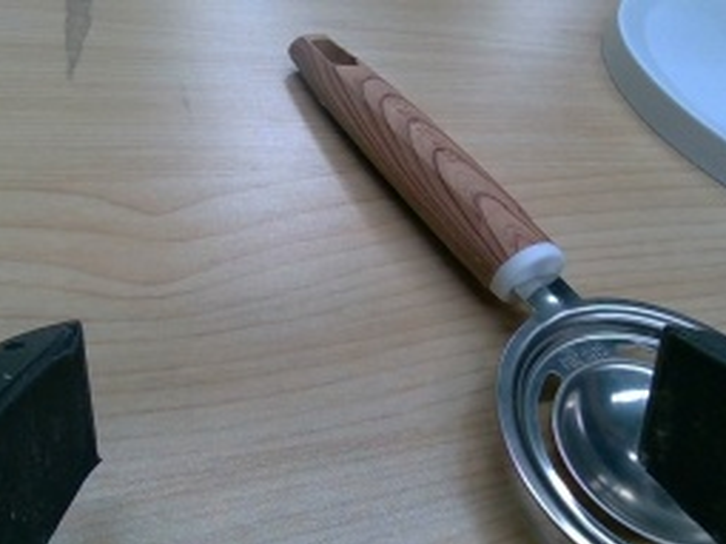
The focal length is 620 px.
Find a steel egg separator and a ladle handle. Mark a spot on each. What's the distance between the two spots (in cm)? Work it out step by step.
Steel egg separator: at (573, 371), depth ≈ 13.7 cm
Ladle handle: at (462, 203), depth ≈ 15.5 cm
Offset across the image ≈ 4.6 cm
Depth offset = 15.5 - 13.7 = 1.8 cm
Straight-line distance = √(offset across the image² + depth offset²) = √(4.6² + 1.8²) = 4.9 cm
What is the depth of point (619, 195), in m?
0.20
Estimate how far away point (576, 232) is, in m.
0.18
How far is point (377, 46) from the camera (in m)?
0.24
